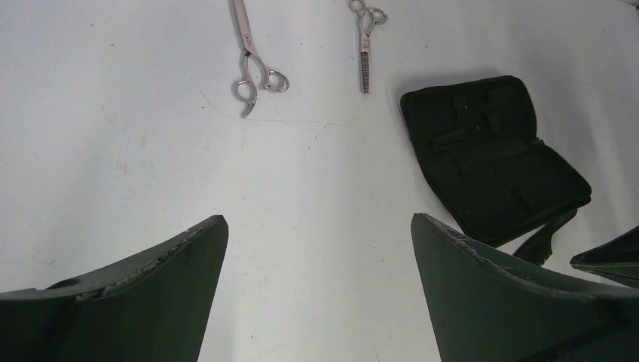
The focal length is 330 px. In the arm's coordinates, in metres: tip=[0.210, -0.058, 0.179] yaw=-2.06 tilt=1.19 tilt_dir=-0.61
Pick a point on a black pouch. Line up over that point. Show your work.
Black pouch: at (506, 185)
Spot straight below the gripper: (264, 254)
Error right in the picture: about 0.297 m
Error up in the picture: about 0.091 m
Picture right, in the arm's axes = (cos(yaw), sin(yaw)) = (cos(-2.06), sin(-2.06)) = (-0.470, -0.883)
Picture up, in the arm's axes = (-sin(yaw), cos(yaw)) = (0.883, -0.470)
Move = error right * picture right + error up * picture up = 0.297 * (-0.470, -0.883) + 0.091 * (0.883, -0.470) = (-0.059, -0.305) m
New position = tip + move = (0.210, -0.058) + (-0.059, -0.305) = (0.151, -0.363) m
Distance to move = sqrt((-0.059)^2 + (-0.305)^2) = 0.311 m
Lined up before moving (within 0.02 m)? 0.311 >= 0.02, so no
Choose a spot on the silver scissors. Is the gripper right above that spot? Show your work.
Silver scissors: at (280, 75)
Spot straight below the gripper: (264, 254)
Error right in the picture: about 0.007 m
Error up in the picture: about 0.197 m
Picture right, in the arm's axes = (cos(yaw), sin(yaw)) = (cos(-2.06), sin(-2.06)) = (-0.470, -0.883)
Picture up, in the arm's axes = (-sin(yaw), cos(yaw)) = (0.883, -0.470)
Move = error right * picture right + error up * picture up = 0.007 * (-0.470, -0.883) + 0.197 * (0.883, -0.470) = (0.171, -0.099) m
New position = tip + move = (0.210, -0.058) + (0.171, -0.099) = (0.381, -0.157) m
Distance to move = sqrt(0.171^2 + (-0.099)^2) = 0.198 m
Lined up (within 0.02 m)? 0.198 >= 0.02, so no
